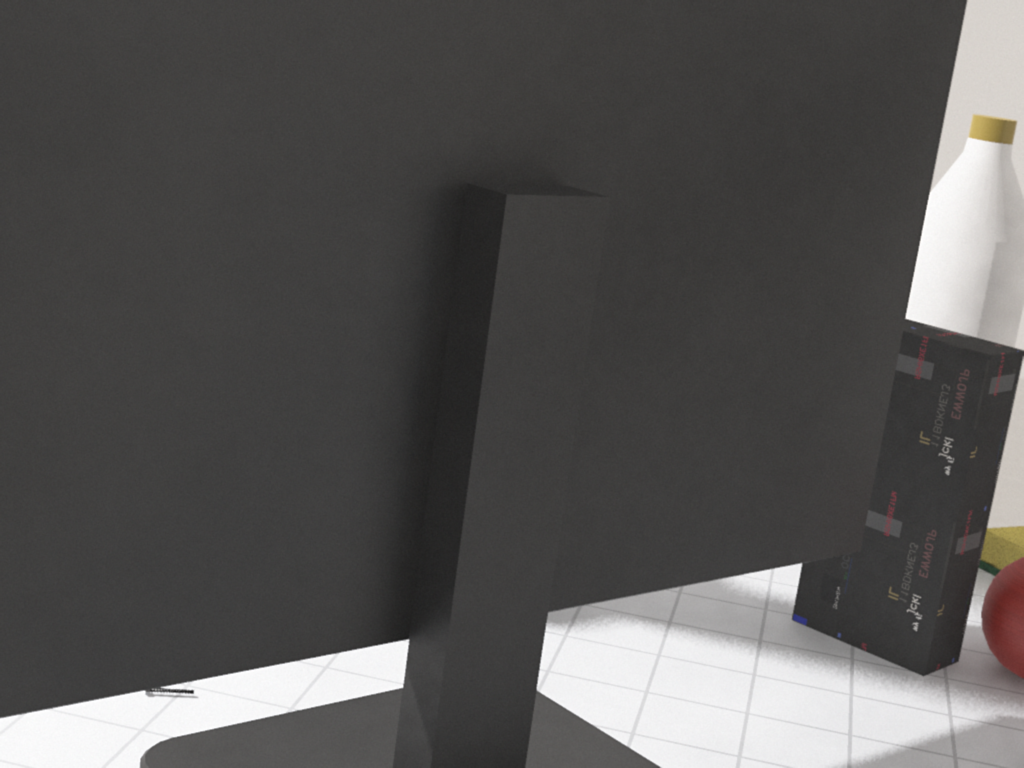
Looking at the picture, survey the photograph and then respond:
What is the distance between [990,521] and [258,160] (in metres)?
3.414

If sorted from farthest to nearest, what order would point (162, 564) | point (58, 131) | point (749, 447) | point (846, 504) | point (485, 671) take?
point (846, 504) > point (749, 447) > point (485, 671) > point (162, 564) > point (58, 131)

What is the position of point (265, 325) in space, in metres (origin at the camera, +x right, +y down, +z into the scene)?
(-0.092, -0.022, 0.618)

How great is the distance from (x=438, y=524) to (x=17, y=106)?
24.7 cm

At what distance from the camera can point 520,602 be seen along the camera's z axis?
707 mm

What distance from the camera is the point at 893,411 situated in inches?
38.02

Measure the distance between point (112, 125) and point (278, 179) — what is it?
2.73 inches

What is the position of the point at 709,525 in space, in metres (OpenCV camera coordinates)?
(0.097, 0.070, 0.817)

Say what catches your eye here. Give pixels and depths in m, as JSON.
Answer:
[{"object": "box", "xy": [922, 505], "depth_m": 0.958}]

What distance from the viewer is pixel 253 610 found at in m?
0.650

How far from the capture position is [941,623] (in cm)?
96.4

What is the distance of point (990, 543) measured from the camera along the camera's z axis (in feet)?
3.832

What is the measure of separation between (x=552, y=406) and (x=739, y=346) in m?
0.144

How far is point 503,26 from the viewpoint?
0.652 meters

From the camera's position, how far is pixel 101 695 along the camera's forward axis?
2.018 feet

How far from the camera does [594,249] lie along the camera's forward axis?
67.9 centimetres

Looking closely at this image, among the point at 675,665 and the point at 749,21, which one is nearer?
the point at 749,21

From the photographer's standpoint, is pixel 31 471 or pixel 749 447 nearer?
pixel 31 471
